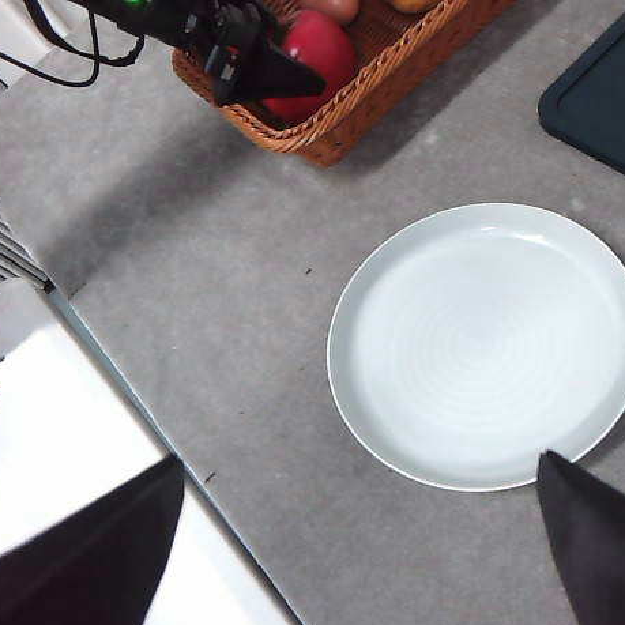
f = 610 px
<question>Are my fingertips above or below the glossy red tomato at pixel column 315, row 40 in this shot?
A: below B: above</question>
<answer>A</answer>
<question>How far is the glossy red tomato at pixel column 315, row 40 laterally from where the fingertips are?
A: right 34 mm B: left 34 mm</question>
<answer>B</answer>
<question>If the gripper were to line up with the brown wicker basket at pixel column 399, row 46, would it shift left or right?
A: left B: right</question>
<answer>B</answer>
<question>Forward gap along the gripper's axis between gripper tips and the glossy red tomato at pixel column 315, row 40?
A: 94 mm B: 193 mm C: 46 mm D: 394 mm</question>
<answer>D</answer>
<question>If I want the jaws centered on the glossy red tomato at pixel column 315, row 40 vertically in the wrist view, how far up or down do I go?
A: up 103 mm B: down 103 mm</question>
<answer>A</answer>
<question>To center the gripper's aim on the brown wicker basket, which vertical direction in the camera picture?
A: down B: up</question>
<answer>B</answer>
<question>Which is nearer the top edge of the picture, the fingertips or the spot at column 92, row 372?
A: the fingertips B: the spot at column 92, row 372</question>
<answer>B</answer>
